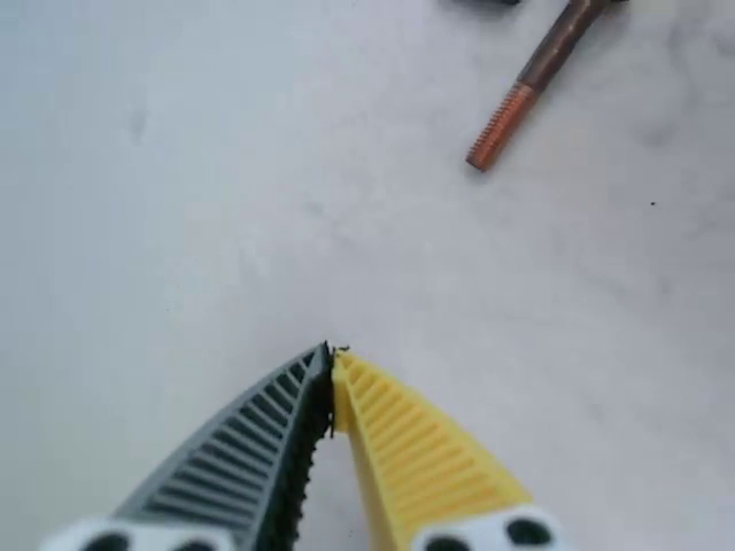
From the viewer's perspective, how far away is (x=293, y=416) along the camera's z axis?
0.340ft

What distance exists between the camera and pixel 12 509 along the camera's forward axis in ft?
0.973

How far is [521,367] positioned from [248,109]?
0.172 m

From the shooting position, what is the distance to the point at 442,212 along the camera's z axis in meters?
0.185

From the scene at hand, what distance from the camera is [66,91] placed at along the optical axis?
0.338 metres

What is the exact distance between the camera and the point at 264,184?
0.233 m

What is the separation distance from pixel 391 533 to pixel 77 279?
27.9cm

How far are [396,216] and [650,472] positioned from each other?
0.114m

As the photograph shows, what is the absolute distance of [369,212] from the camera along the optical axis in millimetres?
201

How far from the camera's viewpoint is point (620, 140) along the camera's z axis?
15.8 cm

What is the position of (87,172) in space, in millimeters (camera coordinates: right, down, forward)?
(-167, -62, 309)

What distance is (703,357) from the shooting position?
0.455 feet

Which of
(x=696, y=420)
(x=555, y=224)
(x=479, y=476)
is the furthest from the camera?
(x=555, y=224)

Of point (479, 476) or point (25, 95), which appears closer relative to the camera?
point (479, 476)

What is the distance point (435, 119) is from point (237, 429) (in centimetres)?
13.7

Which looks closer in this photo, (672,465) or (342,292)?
(672,465)

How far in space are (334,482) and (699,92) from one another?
0.173 meters

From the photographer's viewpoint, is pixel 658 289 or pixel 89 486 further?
pixel 89 486

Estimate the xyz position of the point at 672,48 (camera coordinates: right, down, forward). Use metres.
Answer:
(0.090, -0.068, 0.154)

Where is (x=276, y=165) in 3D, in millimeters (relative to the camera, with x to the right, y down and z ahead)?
(-41, -50, 231)

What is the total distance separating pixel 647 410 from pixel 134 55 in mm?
313

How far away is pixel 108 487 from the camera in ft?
0.839

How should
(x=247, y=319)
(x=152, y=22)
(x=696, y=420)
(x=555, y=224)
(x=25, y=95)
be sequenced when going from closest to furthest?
1. (x=696, y=420)
2. (x=555, y=224)
3. (x=247, y=319)
4. (x=152, y=22)
5. (x=25, y=95)
